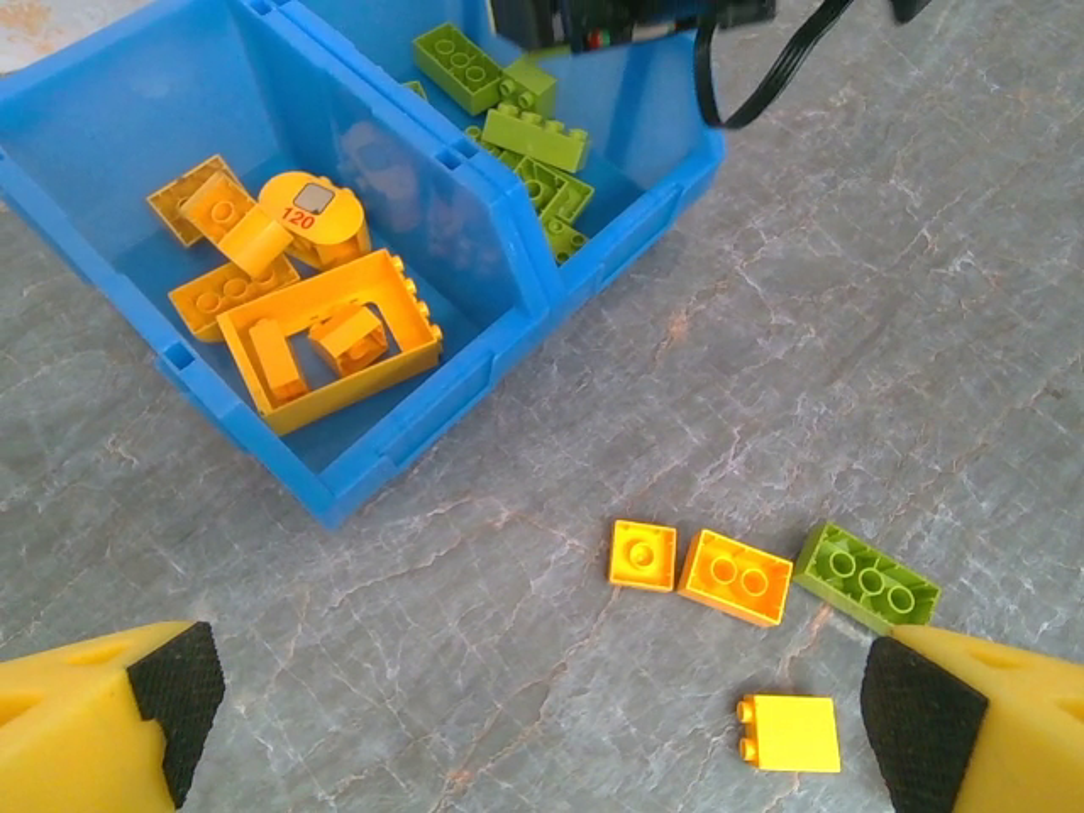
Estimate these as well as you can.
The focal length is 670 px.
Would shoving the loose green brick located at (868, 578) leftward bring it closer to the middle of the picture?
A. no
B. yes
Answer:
B
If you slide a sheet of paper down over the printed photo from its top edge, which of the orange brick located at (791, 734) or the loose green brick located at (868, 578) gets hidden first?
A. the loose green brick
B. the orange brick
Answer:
A
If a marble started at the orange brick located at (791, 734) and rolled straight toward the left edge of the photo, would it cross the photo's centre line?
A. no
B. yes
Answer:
B
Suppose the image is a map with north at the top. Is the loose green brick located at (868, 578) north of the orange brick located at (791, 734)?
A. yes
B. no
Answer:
A
